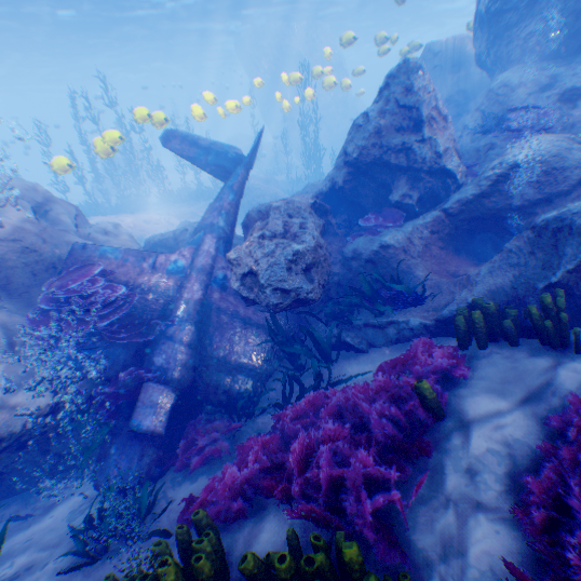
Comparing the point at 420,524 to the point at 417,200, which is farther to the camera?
the point at 417,200

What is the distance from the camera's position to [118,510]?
5.17m

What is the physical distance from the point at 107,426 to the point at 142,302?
237 centimetres

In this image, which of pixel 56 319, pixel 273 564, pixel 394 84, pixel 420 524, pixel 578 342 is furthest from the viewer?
pixel 394 84

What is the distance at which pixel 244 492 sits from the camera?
416 centimetres

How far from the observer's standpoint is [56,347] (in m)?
6.33

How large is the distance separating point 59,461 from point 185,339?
3389 mm

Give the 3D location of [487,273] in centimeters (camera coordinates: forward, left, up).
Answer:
(566, -327, 26)

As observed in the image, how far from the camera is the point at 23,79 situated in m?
43.6

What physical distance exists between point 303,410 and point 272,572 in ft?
8.40

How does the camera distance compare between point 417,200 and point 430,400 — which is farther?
point 417,200

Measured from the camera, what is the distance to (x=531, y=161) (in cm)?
656

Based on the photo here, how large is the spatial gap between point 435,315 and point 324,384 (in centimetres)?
241

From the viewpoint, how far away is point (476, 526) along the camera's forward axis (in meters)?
2.92

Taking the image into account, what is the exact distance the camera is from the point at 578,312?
4.69m

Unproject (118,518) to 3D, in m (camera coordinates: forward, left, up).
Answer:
(4.67, 2.35, -3.13)

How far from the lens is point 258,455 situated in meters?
4.57

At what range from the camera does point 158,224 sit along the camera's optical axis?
19.3 m

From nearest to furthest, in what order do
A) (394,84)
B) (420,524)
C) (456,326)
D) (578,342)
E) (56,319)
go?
(420,524) → (578,342) → (456,326) → (56,319) → (394,84)

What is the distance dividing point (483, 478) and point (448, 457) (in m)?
0.39

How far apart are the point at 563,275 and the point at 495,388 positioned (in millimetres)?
1947

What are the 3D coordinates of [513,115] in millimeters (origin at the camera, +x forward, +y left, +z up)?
(8163, -5255, 4107)

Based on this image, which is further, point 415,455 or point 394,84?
point 394,84
